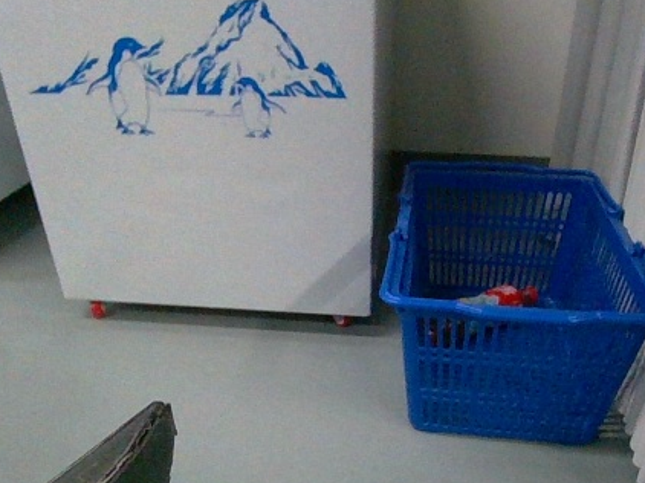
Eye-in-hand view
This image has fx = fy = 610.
Which has the larger distance to the camera, the surface at (576, 266) or the surface at (352, 9)?
the surface at (576, 266)
Is the surface at (168, 28) out past 0.4 m from the camera?
yes
Of the two, the surface at (561, 200) and the surface at (566, 431), which one is farther back?
the surface at (561, 200)
